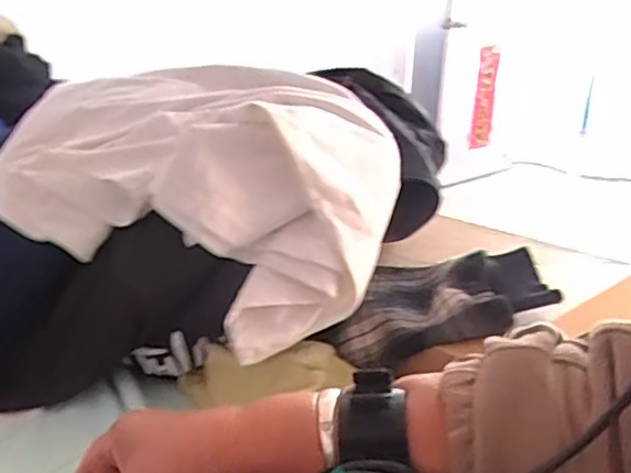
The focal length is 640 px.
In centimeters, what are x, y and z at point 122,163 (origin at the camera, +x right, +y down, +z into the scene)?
(-17.4, -6.6, 57.2)

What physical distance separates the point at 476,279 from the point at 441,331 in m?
0.063

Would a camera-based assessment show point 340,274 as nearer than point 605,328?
No

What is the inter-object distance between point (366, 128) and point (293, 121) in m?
0.087

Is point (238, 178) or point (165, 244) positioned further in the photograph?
point (165, 244)

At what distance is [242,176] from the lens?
0.524 m

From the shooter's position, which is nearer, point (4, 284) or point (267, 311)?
point (267, 311)

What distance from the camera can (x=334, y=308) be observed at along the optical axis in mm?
528

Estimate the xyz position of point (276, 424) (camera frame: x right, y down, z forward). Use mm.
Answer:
(-20, 99, 336)

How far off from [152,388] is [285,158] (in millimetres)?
251

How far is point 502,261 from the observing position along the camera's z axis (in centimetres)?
58.5

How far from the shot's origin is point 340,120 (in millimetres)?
574

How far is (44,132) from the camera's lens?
2.150ft

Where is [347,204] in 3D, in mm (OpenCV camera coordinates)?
(27, -27, 533)

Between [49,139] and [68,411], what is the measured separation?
0.902 feet

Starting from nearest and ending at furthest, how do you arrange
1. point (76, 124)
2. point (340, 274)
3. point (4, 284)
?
point (340, 274) → point (4, 284) → point (76, 124)

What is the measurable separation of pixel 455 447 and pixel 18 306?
44.3 cm

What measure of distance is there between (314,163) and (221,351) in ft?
0.624

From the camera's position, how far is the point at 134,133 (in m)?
0.617

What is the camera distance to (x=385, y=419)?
324mm

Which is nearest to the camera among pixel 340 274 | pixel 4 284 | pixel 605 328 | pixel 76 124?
pixel 605 328

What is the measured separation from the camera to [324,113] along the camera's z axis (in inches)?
22.12

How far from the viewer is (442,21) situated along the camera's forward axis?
108.59 inches
